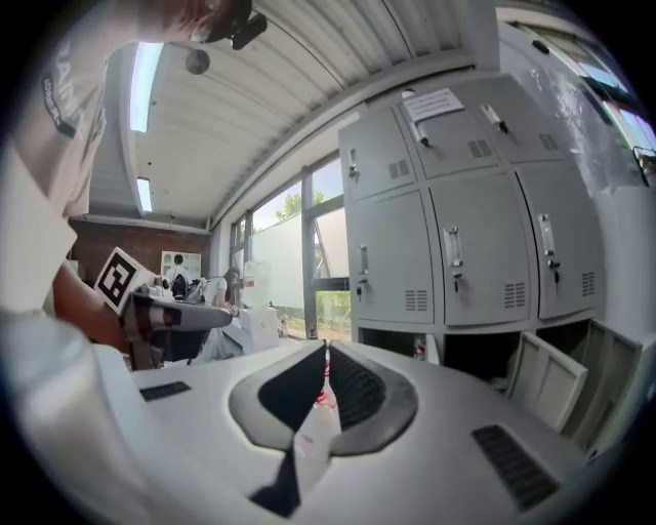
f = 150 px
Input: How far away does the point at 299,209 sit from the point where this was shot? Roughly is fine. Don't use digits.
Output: one hundred ninety-five centimetres
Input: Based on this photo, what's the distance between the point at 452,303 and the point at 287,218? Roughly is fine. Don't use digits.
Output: two hundred eight centimetres
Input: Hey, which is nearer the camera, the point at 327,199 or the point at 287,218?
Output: the point at 327,199
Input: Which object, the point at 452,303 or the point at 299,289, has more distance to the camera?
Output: the point at 299,289
